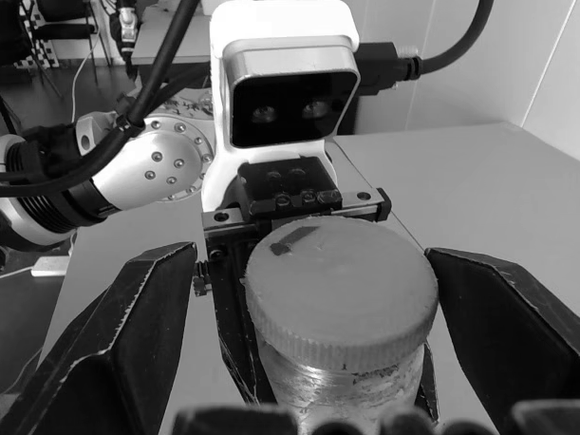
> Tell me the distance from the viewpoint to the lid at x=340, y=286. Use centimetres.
8.9
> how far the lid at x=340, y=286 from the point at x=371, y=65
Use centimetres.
7.9
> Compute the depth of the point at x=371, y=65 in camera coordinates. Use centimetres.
12.7
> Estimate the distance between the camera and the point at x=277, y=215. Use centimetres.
13.4
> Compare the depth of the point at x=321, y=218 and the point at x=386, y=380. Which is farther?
point at x=321, y=218
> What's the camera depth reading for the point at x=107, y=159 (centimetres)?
14.2
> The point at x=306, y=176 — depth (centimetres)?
14.6
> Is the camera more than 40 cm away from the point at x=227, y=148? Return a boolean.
False
